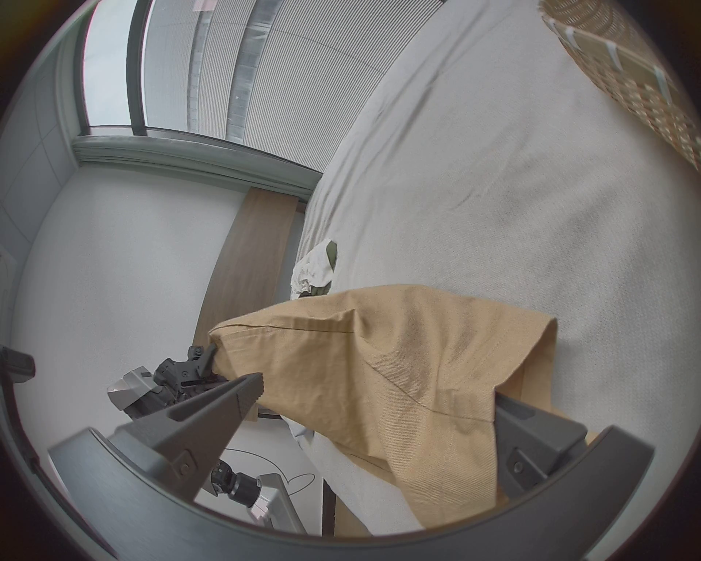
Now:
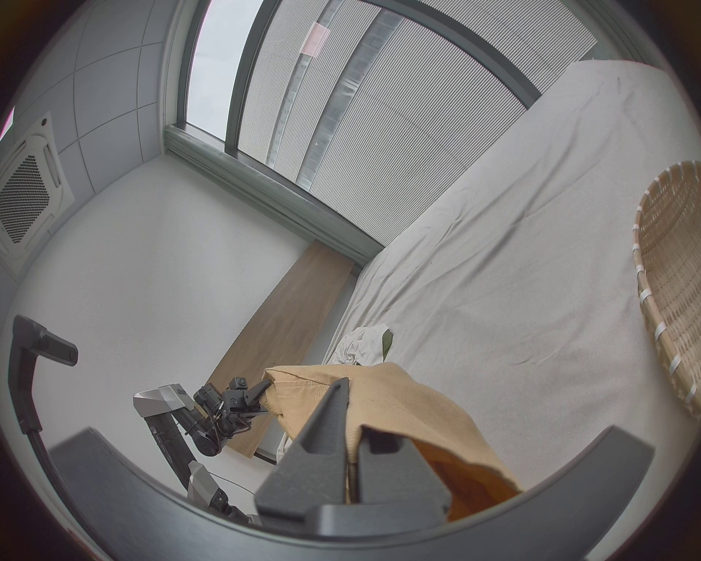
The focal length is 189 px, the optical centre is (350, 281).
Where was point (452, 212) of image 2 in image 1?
[376, 107]
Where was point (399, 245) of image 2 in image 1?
[334, 162]
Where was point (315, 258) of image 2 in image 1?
[256, 205]
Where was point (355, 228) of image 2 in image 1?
[288, 162]
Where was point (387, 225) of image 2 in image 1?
[324, 151]
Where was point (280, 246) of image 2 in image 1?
[216, 207]
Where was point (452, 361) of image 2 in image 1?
[389, 237]
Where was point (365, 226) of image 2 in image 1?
[298, 158]
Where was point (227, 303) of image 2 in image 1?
[181, 282]
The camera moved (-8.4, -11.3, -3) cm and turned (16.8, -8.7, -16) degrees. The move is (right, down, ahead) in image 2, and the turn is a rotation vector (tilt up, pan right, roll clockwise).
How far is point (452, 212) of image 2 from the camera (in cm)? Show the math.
Same point in image 1: (376, 107)
Lens distortion: too large to triangulate
Estimated depth ≈ 69.2 cm
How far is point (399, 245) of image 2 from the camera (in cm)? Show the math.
Same point in image 1: (334, 162)
Lens distortion: too large to triangulate
Estimated depth ≈ 108.3 cm
